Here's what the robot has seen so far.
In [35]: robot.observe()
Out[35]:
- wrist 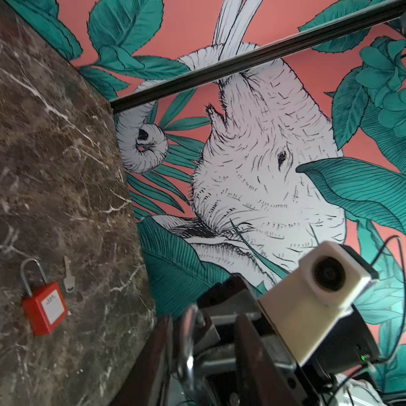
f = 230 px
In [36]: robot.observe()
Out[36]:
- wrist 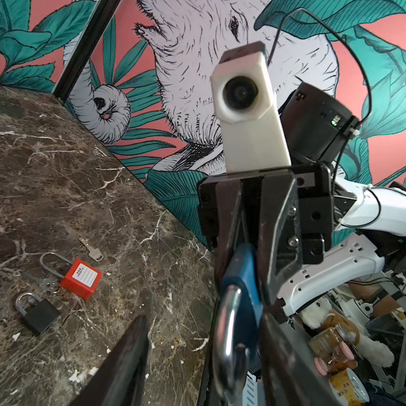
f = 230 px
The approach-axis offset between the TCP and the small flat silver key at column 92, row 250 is 26.2 centimetres.
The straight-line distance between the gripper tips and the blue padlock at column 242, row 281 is 2.5 centimetres.
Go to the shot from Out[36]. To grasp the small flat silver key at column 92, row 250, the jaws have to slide left.
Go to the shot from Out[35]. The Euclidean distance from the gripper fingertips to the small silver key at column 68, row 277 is 33.6 centimetres.
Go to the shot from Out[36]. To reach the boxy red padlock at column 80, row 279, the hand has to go left.
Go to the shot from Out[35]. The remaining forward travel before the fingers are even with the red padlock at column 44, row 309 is 13.1 centimetres.
